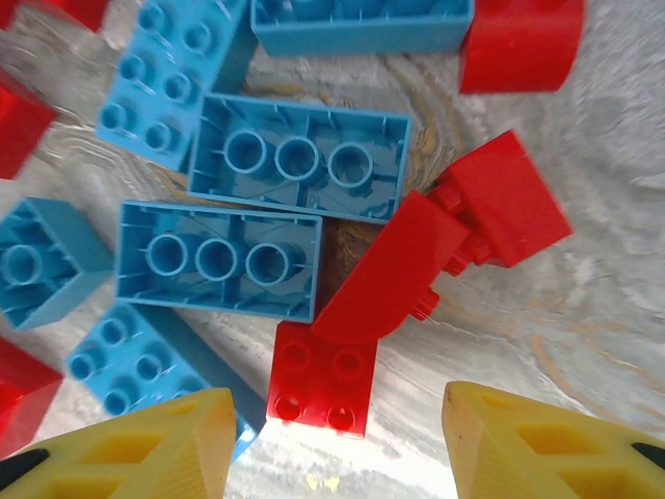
If this shot were displayed mirrored, like a selfie preview, is the light blue lego @ (x=277, y=155) on the left or right of the red lego @ (x=521, y=46)?
Right
If this shot were displayed unmirrored, unlike a selfie preview, is the light blue lego @ (x=277, y=155) on the left or right of the red lego @ (x=521, y=46)?
Left
If this picture were rotated 90 degrees counterclockwise, which of the glossy red studded brick @ (x=495, y=191) or the red lego @ (x=521, y=46) would be further left?
The red lego
